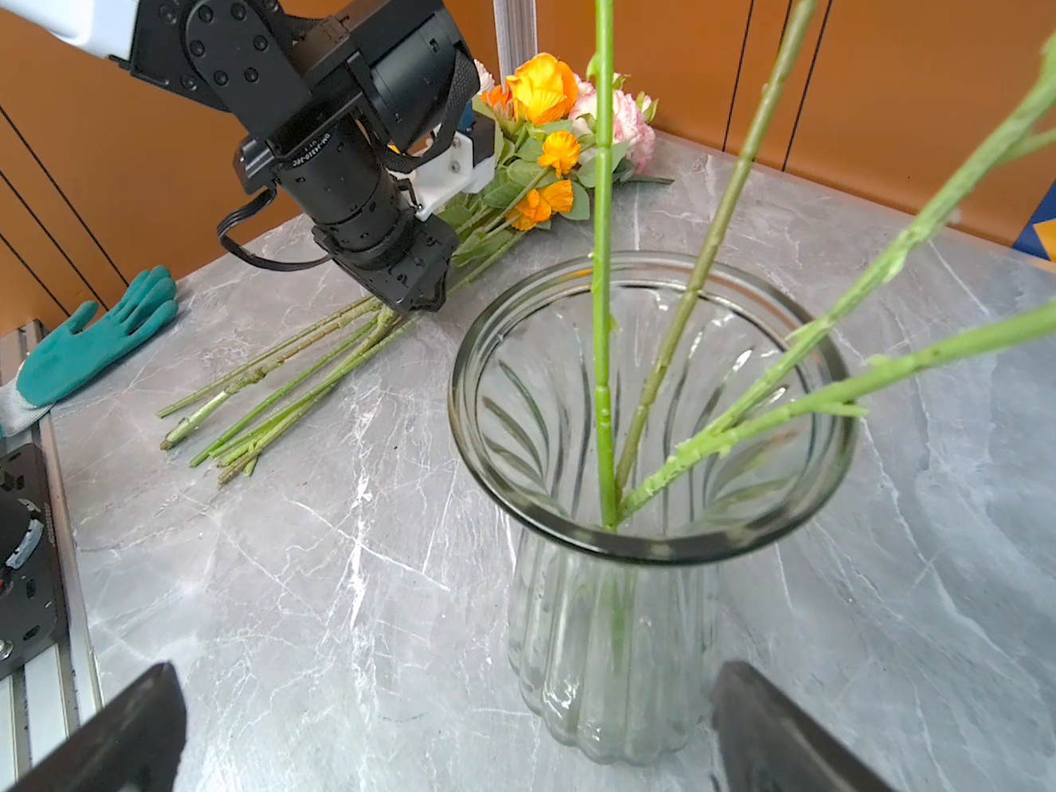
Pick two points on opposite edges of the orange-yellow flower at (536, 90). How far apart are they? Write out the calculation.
Real span ≈ 6.2 cm
Opposite edges: (513, 99), (575, 77)
Apparent span = √((575 − 513)² + (99 − 77)²) = 66 px
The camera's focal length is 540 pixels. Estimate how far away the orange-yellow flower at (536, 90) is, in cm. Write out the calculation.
Distance from the camera = focal length × real span ÷ apparent span = 540 × 6.2 ÷ 66 = 50.7 cm
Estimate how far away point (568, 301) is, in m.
0.18
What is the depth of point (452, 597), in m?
0.33
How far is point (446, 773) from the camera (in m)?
0.28
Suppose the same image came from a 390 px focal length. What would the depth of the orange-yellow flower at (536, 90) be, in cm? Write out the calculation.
Distance from the camera = focal length × real span ÷ apparent span = 390 × 6.2 ÷ 66 = 36.6 cm
